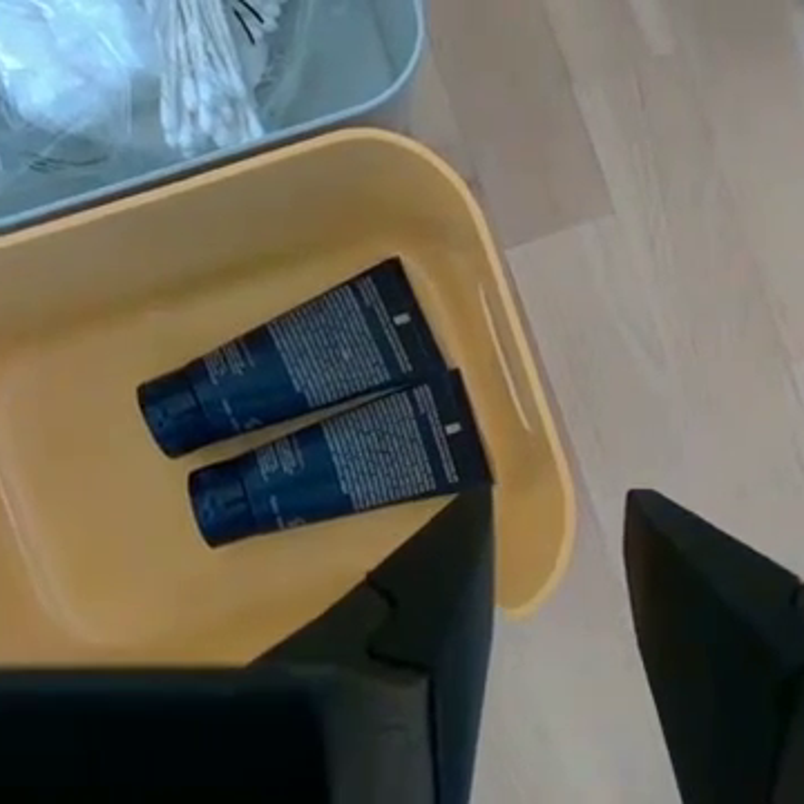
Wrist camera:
approach-axis distance from the fingertips to the black tube at (347, 347) (mm): 154
side offset from the gripper to the black tube at (347, 347) (mm; count right as positive): -65
